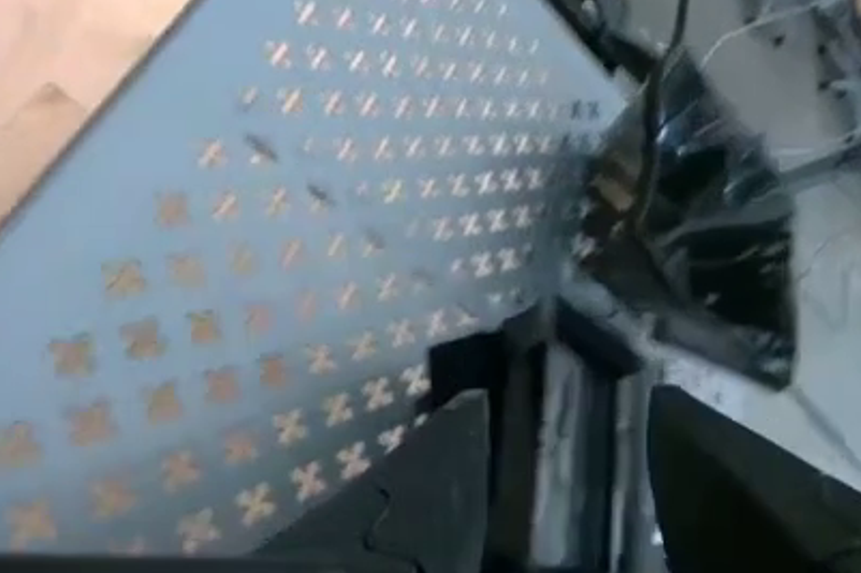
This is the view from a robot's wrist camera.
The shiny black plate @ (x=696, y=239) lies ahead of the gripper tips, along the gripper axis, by 141 mm.
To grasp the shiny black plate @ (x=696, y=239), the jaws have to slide right.
